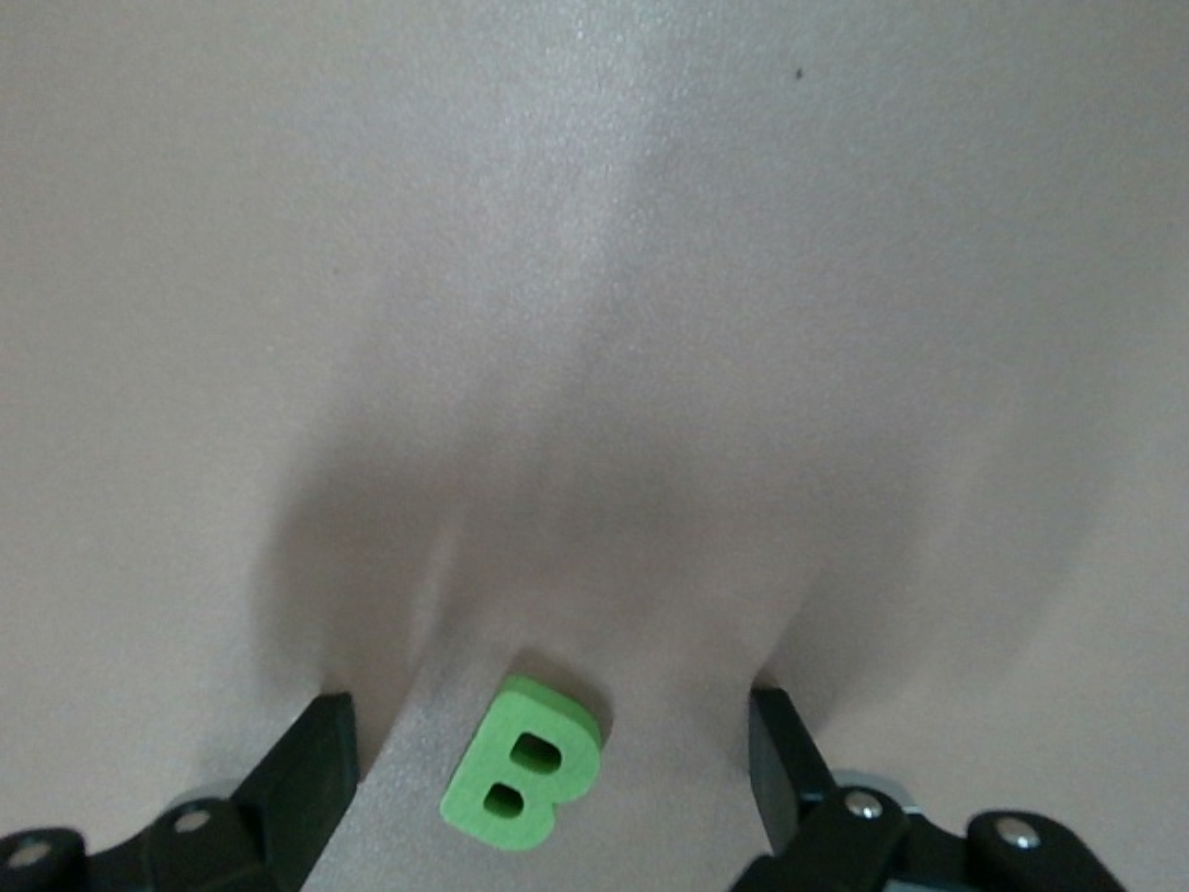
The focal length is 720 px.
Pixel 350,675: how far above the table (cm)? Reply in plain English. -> Its height is 0 cm.
